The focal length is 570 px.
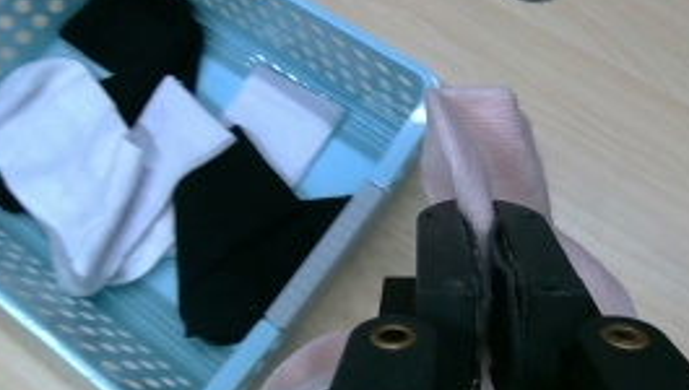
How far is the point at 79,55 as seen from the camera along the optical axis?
1.399 feet

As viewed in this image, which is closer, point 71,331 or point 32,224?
point 71,331

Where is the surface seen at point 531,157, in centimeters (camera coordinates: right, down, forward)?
(5.0, -1.0, 14.7)

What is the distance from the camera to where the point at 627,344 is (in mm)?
65

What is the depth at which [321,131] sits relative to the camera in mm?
369

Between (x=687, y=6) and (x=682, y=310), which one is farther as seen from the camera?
(x=687, y=6)

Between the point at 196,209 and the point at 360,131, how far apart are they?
0.362ft

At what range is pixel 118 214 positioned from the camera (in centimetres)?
34.7

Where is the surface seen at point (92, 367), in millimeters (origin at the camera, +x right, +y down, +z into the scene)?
(-110, 77, 264)

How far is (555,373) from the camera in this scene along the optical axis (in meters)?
0.074

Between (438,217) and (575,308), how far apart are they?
4.0 centimetres

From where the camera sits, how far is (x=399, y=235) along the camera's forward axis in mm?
346

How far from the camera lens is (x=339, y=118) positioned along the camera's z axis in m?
0.372

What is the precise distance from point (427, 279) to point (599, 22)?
357 millimetres

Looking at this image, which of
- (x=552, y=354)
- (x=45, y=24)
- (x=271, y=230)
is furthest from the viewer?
(x=45, y=24)

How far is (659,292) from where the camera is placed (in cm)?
30.7

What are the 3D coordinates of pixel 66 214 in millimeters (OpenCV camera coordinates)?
(-164, 12, 364)

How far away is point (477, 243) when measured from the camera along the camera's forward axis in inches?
3.98

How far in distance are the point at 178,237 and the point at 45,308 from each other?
73 millimetres

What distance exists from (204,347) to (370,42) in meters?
0.197

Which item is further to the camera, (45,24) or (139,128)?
(45,24)

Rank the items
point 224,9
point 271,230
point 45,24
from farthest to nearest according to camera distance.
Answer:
1. point 45,24
2. point 224,9
3. point 271,230
